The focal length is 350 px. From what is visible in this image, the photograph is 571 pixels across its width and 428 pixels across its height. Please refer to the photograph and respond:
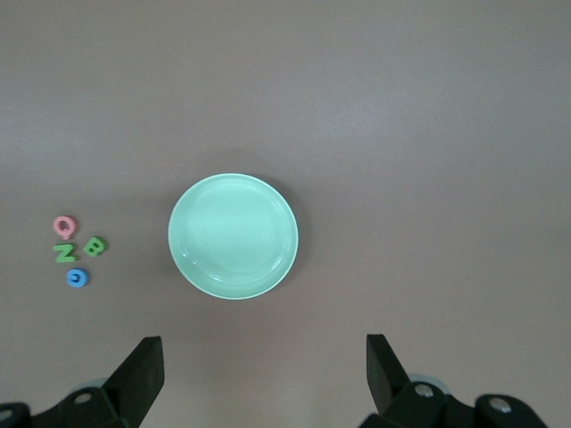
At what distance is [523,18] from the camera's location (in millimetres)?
482

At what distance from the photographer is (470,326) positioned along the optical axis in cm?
56.8

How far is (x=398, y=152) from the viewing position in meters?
0.520

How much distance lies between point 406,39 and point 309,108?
16.8 centimetres

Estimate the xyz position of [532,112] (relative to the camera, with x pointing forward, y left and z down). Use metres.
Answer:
(0.504, -0.361, -0.152)

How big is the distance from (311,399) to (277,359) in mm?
97

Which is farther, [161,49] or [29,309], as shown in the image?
[29,309]

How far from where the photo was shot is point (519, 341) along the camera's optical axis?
22.47 inches

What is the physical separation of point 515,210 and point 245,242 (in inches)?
16.66

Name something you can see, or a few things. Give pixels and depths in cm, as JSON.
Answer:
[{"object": "green plate", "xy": [234, 235], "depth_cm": 54.8}]

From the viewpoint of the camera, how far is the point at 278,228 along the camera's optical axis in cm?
54.2

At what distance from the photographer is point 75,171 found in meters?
0.537

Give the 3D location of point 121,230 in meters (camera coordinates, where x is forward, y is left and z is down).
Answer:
(0.553, 0.267, 0.024)

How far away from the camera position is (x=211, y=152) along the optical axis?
1.731ft

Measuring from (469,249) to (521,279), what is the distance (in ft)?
0.334

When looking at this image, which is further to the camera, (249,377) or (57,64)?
(249,377)

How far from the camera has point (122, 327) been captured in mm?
585
